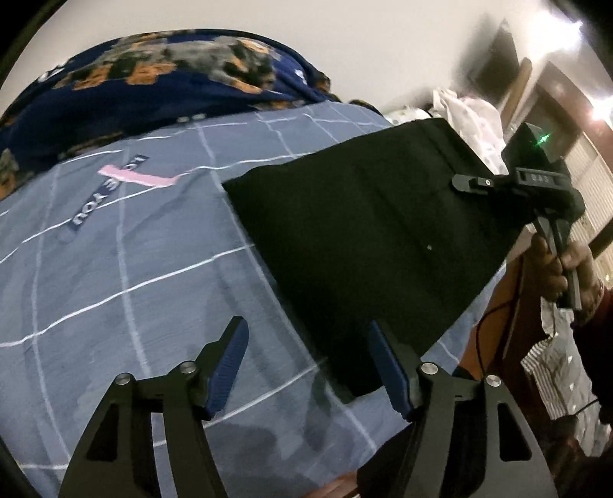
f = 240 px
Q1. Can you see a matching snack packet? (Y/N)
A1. N

Q2. blanket visible? (Y/N)
A2. Y

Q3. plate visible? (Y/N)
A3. N

Q4. Which is nearer in depth, the point at (475, 117) or the point at (263, 130)? Use a full sentence.
A4. The point at (475, 117) and the point at (263, 130) differ in depth, and the closer of them is the point at (263, 130).

